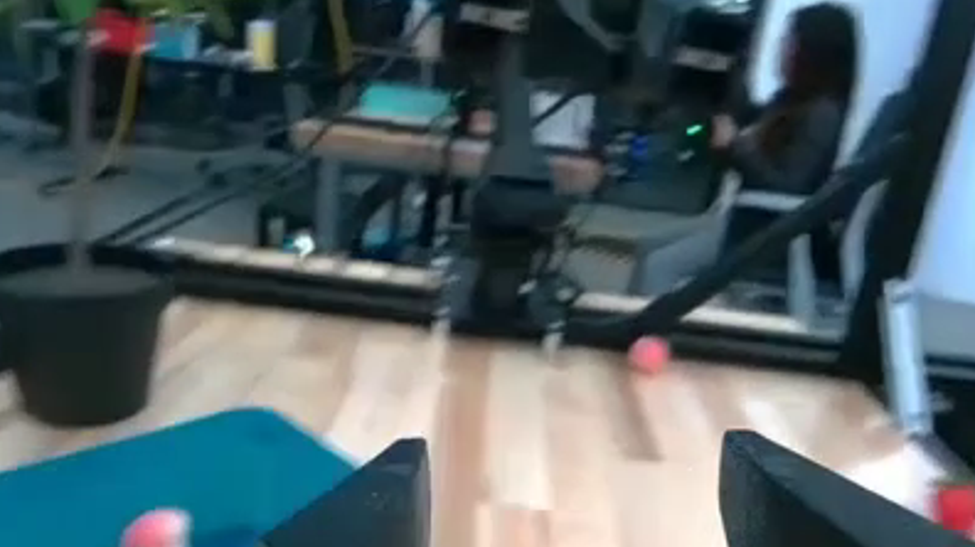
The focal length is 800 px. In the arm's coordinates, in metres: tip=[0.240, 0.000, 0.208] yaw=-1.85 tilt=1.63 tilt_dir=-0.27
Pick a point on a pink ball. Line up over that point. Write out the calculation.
Pink ball: pixel (153, 545)
Where the gripper would land: below the picture
Error right in the picture ≈ -0.155 m
Error up in the picture ≈ 0.242 m
Picture right, in the arm's axes = (cos(yaw), sin(yaw)) = (cos(-1.85), sin(-1.85)) = (-0.276, -0.961)
Picture up, in the arm's axes = (-sin(yaw), cos(yaw)) = (0.961, -0.276)
Move = error right * picture right + error up * picture up = -0.155 * (-0.276, -0.961) + 0.242 * (0.961, -0.276) = (0.275, 0.082) m
New position = tip + move = (0.240, 0.000) + (0.275, 0.082) = (0.515, 0.082) m
Length of the move = sqrt(0.275^2 + 0.082^2) = 0.287 m
Lined up to begin with (within 0.02 m)? 0.287 >= 0.02, so no
